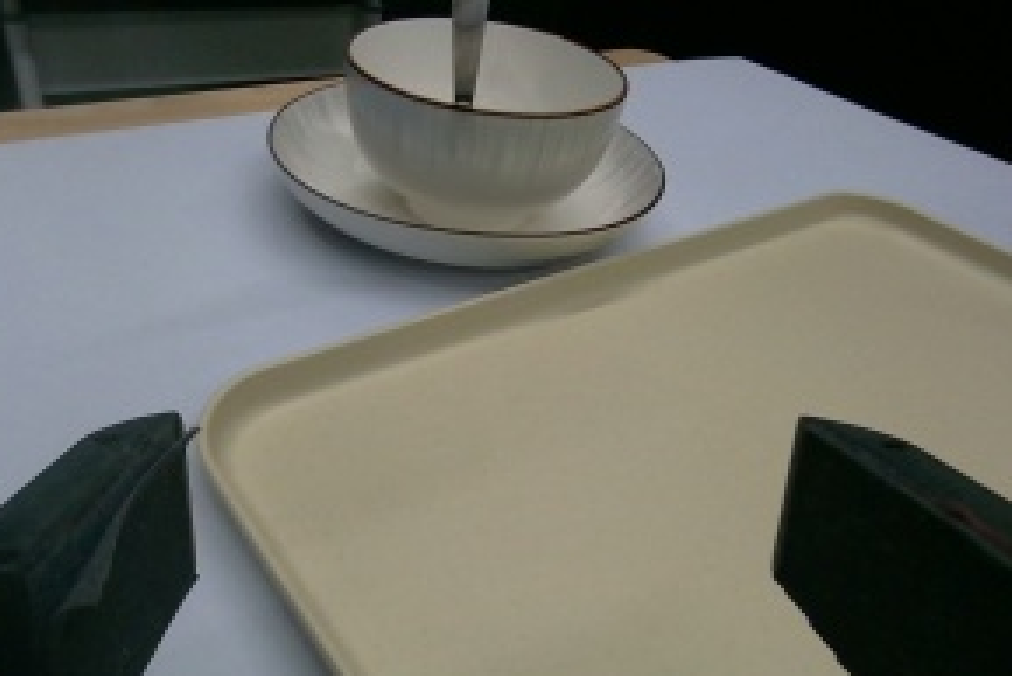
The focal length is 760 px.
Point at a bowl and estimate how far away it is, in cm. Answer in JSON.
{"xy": [488, 159], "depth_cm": 28.1}
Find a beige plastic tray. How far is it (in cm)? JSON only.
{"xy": [498, 474], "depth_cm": 23.2}
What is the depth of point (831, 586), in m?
0.089
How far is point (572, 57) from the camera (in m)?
0.339
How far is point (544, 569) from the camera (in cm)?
20.7
